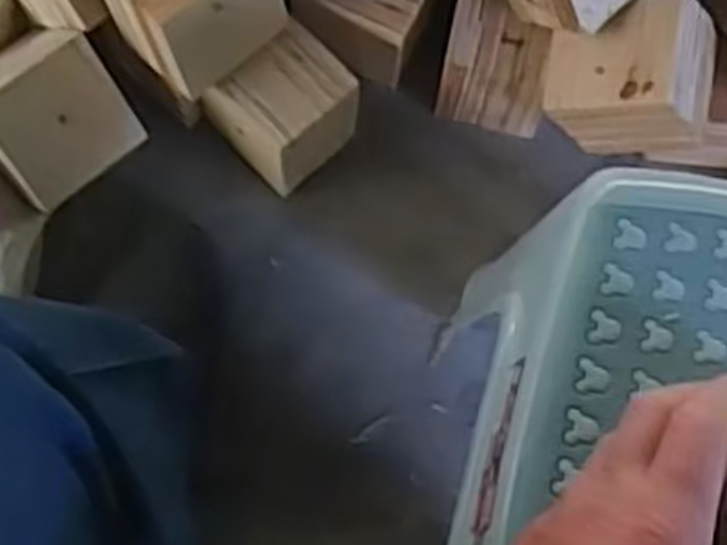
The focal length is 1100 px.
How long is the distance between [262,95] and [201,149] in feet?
0.33

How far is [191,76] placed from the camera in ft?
2.53

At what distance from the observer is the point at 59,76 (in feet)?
2.60

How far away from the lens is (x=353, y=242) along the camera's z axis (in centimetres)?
87.6

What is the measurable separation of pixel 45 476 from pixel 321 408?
1.502 feet

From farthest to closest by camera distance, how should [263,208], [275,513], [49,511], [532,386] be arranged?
[263,208] > [275,513] > [532,386] > [49,511]

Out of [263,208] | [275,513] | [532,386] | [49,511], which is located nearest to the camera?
[49,511]

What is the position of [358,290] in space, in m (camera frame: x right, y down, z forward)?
(-0.004, 0.013, 0.857)

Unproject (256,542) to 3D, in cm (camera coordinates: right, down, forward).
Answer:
(-7.3, 18.4, 76.2)

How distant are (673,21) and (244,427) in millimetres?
409

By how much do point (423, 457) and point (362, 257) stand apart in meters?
0.17

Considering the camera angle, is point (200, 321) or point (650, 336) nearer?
point (650, 336)

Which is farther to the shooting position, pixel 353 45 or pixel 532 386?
pixel 353 45

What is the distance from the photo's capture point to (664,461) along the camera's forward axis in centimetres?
41.6

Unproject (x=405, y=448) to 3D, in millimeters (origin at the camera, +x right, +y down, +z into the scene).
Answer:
(30, 127, 809)

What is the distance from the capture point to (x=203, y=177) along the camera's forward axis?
34.28 inches

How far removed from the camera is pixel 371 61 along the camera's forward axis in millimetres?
898

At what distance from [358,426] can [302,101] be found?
0.24 metres

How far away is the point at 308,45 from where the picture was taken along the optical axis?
0.80 metres

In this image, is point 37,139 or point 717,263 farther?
point 37,139

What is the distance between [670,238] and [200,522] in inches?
15.20

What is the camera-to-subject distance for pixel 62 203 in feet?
2.68

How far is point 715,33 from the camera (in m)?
0.78
